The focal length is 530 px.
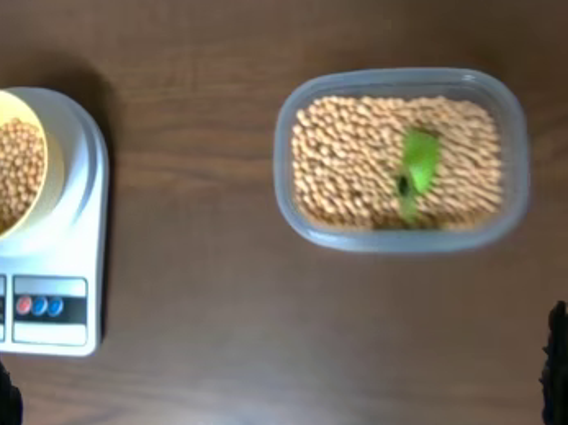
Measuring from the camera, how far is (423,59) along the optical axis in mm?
431

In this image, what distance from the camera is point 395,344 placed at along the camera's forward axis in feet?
1.330

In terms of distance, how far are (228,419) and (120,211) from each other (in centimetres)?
19.1

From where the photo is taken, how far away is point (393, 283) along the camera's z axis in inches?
16.19

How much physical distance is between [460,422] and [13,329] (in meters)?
0.356

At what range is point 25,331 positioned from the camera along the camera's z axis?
0.429m

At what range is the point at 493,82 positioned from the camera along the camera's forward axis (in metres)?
0.347

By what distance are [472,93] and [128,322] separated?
31.6 centimetres

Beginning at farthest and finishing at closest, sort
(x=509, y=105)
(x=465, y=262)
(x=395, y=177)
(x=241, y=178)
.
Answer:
(x=241, y=178)
(x=465, y=262)
(x=395, y=177)
(x=509, y=105)

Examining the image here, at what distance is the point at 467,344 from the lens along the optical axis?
39.8cm

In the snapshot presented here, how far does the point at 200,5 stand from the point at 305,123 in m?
0.178

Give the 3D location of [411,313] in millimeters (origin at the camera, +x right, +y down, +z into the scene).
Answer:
(96, 75, 407)

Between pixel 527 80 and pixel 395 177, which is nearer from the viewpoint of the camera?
pixel 395 177

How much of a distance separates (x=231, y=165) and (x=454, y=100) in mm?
181

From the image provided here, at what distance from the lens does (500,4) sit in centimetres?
42.8

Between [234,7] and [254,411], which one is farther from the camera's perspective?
[234,7]

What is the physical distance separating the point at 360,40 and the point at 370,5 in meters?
0.032

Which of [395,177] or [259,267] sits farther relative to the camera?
[259,267]

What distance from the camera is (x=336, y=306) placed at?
415 millimetres

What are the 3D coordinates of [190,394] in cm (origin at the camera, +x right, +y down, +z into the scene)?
(-7.4, 14.3, 42.1)

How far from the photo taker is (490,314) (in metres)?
0.399

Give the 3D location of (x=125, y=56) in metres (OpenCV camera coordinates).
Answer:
(-0.144, -0.141, 0.468)

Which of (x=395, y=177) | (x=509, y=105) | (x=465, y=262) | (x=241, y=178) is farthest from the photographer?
(x=241, y=178)
